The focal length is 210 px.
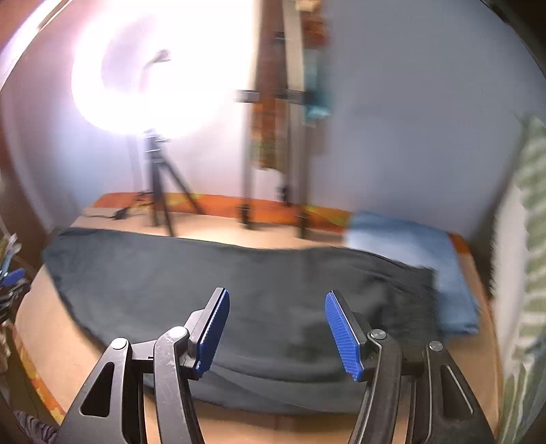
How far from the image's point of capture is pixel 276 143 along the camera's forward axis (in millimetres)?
359

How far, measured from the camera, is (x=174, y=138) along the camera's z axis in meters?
0.424

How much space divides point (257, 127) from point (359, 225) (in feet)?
0.869

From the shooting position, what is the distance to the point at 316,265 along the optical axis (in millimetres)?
321

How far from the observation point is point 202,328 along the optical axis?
0.077 m

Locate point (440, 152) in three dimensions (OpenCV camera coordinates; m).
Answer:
(0.338, -0.170, 0.307)

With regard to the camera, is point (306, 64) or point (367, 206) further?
point (367, 206)

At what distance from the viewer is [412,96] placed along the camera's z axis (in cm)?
25.8

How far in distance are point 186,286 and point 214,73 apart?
1.313 ft

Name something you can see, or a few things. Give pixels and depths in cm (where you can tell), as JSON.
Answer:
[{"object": "folded blue cloth", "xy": [420, 260], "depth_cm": 32.7}, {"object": "green-patterned pillow", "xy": [526, 273]}]

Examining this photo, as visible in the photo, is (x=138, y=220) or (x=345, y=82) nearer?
(x=345, y=82)

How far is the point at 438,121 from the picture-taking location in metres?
0.268

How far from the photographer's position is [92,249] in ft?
1.331

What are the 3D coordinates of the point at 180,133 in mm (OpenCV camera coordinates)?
(-218, -237, 413)

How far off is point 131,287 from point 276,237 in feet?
1.008

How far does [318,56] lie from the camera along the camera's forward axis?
25.8cm

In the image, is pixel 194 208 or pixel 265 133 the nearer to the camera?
pixel 265 133

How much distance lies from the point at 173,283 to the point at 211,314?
0.304m
